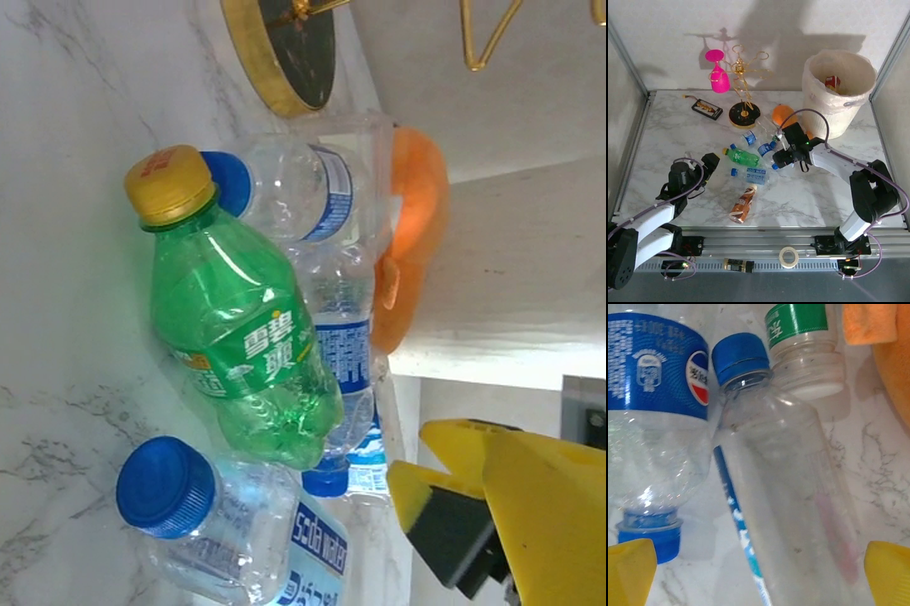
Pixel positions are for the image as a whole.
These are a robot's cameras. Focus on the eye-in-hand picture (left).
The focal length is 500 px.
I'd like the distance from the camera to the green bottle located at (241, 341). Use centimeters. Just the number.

18.8

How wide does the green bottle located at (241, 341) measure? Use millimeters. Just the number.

58

